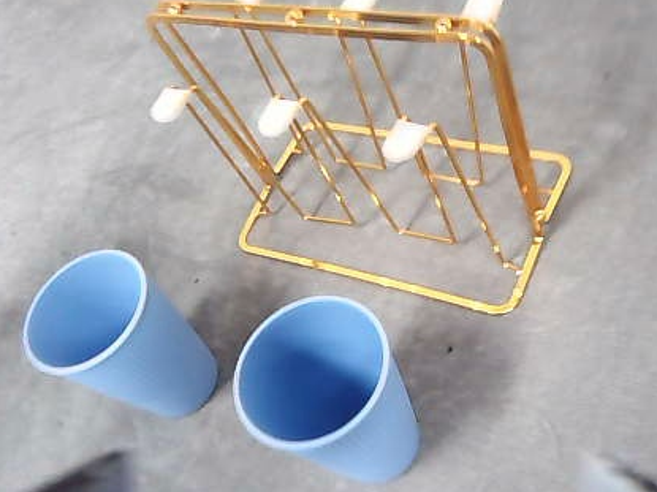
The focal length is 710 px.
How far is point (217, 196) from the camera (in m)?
0.587
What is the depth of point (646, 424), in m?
0.394
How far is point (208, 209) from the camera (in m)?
0.584
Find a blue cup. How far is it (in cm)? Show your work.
Position in the image: (102, 329)
Edge pixels: (36, 294), (214, 360)
Size in pixels = sqrt((214 - 36)**2 + (360 - 294)**2) = 190 px
Real size ~ 11.9 cm
Depth = focal length * real size / size in pixels = 710 * 11.9 / 190 = 44.5 cm
